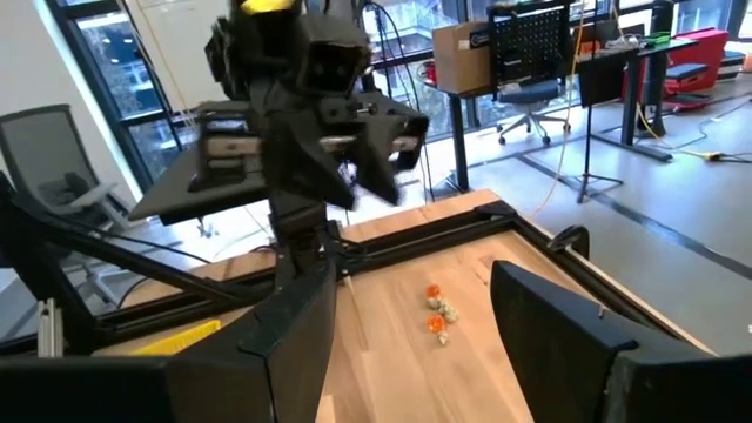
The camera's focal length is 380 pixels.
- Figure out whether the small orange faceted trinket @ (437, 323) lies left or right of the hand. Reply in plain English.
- Relative to my fingers, the small orange faceted trinket @ (437, 323) is on my right.
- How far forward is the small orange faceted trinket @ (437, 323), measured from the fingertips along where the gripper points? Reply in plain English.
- Depth-wise, along the approach, the small orange faceted trinket @ (437, 323) lies in front of the fingers by 0.326 m.
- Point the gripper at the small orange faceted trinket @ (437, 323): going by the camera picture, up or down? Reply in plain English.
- Going by the hand-eye camera, the hand must shift toward the small orange faceted trinket @ (437, 323) down.
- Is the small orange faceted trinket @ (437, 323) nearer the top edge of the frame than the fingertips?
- No.
